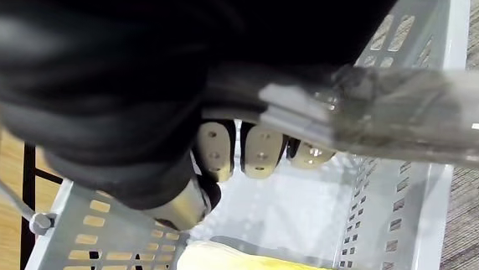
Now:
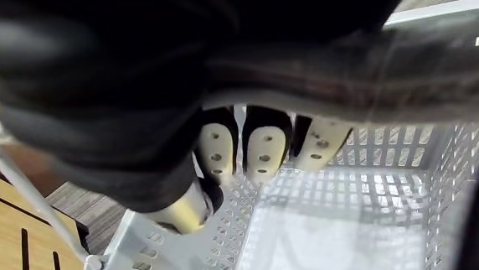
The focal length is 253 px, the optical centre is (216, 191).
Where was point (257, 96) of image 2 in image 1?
on the gripper
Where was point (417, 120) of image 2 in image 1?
on the gripper
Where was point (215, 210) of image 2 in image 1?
on the gripper
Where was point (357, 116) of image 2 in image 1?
on the gripper
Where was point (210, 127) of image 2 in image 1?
on the gripper
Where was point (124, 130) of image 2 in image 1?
on the gripper
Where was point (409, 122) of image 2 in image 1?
on the gripper
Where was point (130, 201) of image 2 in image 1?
on the gripper
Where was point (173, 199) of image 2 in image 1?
on the gripper
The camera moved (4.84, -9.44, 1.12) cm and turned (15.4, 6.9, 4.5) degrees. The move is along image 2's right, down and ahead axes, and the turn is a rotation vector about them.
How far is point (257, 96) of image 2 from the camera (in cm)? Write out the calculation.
Same point in image 1: it moves with the camera, so can't triangulate
Depth by eye ≈ 6.3 cm
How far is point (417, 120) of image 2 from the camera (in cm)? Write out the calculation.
Same point in image 1: it moves with the camera, so can't triangulate
Depth by eye ≈ 6.1 cm
